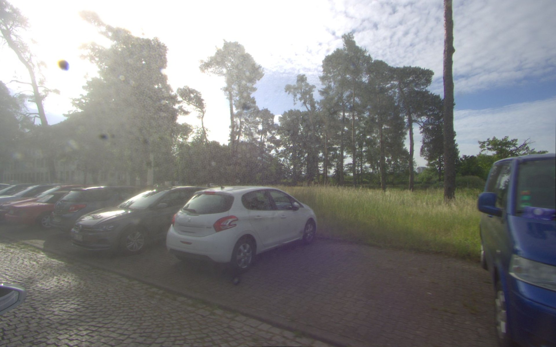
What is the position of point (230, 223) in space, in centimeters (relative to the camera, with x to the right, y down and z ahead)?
(-82, 74, 485)

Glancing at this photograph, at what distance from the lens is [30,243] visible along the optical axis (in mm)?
7484

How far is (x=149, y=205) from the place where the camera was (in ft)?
22.0

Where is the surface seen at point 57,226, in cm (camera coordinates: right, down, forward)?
(-631, 131, 811)

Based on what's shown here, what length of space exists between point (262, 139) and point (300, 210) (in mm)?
53026

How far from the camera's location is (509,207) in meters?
3.06

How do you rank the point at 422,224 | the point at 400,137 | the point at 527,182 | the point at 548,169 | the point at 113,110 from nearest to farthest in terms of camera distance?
the point at 548,169 < the point at 527,182 < the point at 422,224 < the point at 113,110 < the point at 400,137

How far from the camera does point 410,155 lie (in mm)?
43401

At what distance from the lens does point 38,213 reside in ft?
30.8

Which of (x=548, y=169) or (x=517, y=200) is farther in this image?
(x=548, y=169)

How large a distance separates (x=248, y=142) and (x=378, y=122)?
30.2m

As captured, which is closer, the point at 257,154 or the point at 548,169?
the point at 548,169

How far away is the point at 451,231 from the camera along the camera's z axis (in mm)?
7658

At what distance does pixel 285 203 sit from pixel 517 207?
426 centimetres

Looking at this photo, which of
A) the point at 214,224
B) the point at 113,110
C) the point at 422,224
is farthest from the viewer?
the point at 113,110

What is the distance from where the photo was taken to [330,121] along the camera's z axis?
44.1m

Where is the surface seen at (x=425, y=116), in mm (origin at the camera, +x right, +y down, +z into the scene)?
(23056, -9447, 44445)

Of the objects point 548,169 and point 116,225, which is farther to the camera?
point 116,225

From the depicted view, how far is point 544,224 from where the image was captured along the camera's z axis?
2492 mm

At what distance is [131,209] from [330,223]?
209 inches

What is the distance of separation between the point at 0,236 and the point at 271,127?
53261 millimetres

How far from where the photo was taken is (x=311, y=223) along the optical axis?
7212 millimetres

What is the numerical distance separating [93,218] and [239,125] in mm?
62087
